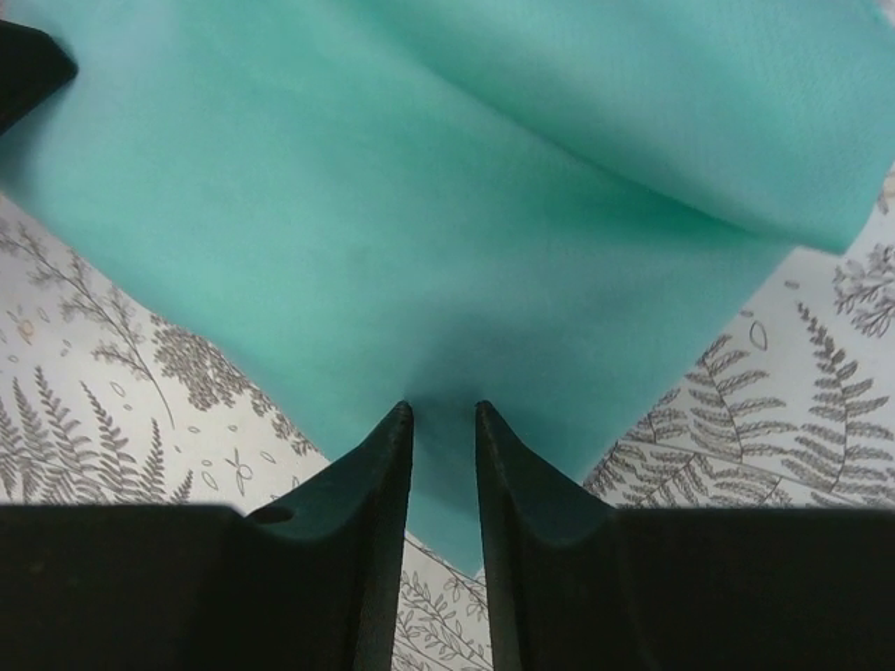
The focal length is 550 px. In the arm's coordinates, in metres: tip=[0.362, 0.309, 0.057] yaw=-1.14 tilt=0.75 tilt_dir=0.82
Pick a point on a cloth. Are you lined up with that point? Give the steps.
Cloth: at (437, 203)
Where the gripper would land if lowered straight down: (454, 403)
Offset right in the image ~ -0.003 m
Offset up in the image ~ 0.055 m
Image right, in the arm's axes = (cos(yaw), sin(yaw)) = (cos(-1.14), sin(-1.14)) = (0.418, -0.909)
Image up, in the arm's axes = (-sin(yaw), cos(yaw)) = (0.909, 0.418)
Move = offset right * image right + offset up * image up = -0.003 * (0.418, -0.909) + 0.055 * (0.909, 0.418) = (0.049, 0.026) m
Goal = tip + move = (0.362, 0.309) + (0.049, 0.026) = (0.411, 0.335) m
Length of the move = sqrt(0.049**2 + 0.026**2) = 0.055 m
Lined up (within 0.02 m)? 0.055 >= 0.02, so no
